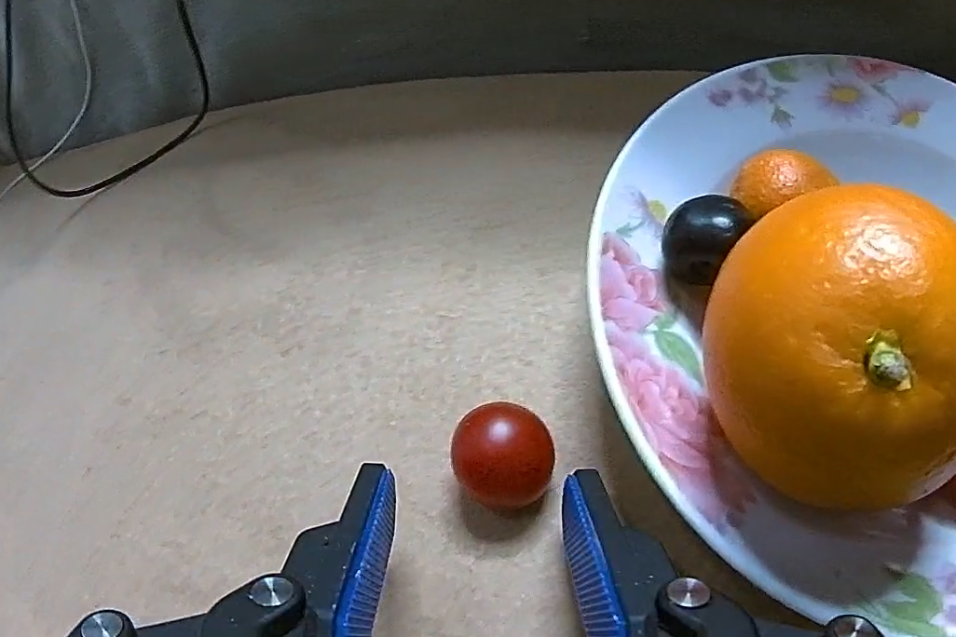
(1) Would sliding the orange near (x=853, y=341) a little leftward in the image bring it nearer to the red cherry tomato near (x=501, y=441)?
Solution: Yes
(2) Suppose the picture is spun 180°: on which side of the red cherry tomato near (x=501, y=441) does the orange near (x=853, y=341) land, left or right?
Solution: Left
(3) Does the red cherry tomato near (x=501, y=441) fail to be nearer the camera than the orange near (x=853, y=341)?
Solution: Yes
